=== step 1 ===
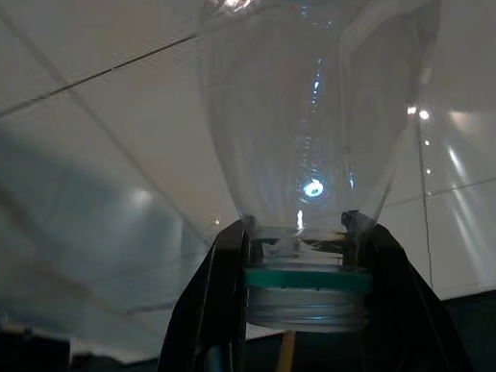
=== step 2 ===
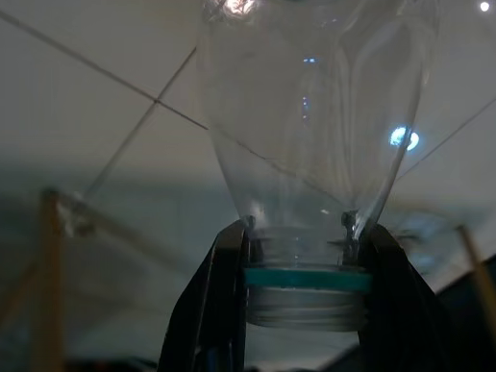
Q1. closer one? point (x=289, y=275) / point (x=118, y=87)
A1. point (x=289, y=275)

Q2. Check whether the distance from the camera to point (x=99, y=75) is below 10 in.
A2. No.

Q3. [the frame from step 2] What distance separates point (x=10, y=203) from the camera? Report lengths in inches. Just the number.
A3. 34.5

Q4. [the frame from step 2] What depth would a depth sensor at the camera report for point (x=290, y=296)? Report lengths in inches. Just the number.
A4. 3.2

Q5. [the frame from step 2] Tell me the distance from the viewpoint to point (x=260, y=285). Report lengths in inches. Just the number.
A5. 3.2

